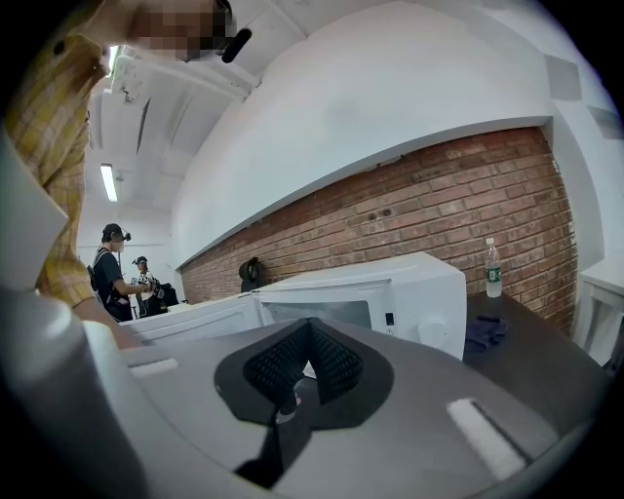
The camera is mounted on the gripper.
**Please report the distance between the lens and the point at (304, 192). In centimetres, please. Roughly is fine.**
Its depth is about 77cm.

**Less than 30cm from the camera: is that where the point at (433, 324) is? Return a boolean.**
True

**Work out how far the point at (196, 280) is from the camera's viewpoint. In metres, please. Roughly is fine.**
Around 2.19m.

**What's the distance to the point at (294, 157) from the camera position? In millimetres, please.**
It's about 734mm away.

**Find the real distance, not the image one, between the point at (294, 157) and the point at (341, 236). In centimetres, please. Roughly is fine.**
It's about 50cm.

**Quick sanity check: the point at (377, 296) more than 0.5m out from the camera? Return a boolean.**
False

